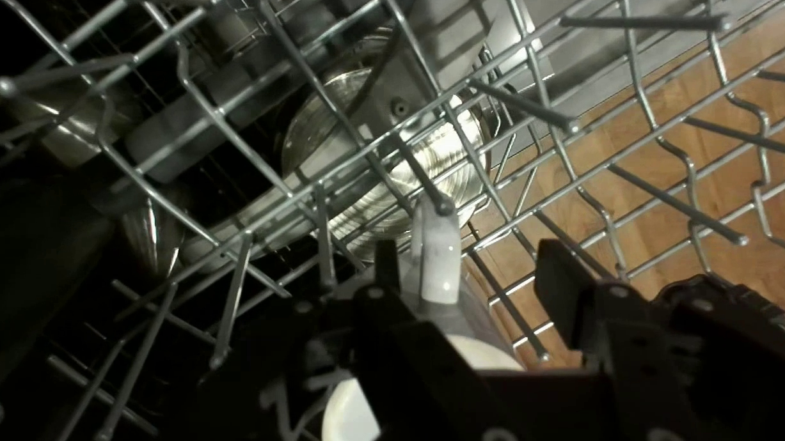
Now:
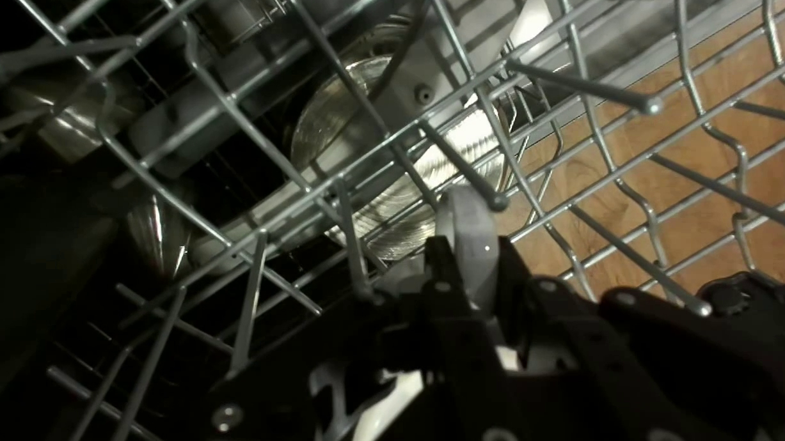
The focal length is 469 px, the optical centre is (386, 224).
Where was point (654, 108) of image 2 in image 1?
[575, 129]
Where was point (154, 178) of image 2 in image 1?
[149, 183]
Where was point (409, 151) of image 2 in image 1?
[383, 159]
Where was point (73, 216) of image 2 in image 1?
[73, 216]
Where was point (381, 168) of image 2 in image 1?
[358, 175]
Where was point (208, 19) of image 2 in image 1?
[204, 29]
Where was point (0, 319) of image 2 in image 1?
[8, 308]
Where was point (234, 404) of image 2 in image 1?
on the gripper
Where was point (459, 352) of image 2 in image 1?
on the gripper
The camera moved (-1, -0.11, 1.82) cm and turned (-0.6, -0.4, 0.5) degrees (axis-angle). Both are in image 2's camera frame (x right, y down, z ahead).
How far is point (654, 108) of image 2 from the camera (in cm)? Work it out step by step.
Match in image 1: (575, 129)
Lens distortion: small
With the camera's turn undone = (575, 129) rotated by (0.6, 0.4, -0.5) degrees = (578, 122)
Parallax in x = 578 - 654 = -76 px
Pixels from centre = 578 - 386 = 192 px
Depth = (focal length · move right - pixels from centre · move ahead) / parallax = (469 · (-1) - 192 · 1.82) / (-76) = (-469 - 349.44) / (-76) = -818.44 / (-76) = 10.8 cm
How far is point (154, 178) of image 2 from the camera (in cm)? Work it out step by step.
Match in image 1: (149, 183)
Lens distortion: small
With the camera's turn undone = (149, 183) rotated by (0.6, 0.4, -0.5) degrees = (153, 180)
Parallax in y = 180 - 178 = 2 px, too small to triangulate
Depth ≈ 17.4 cm
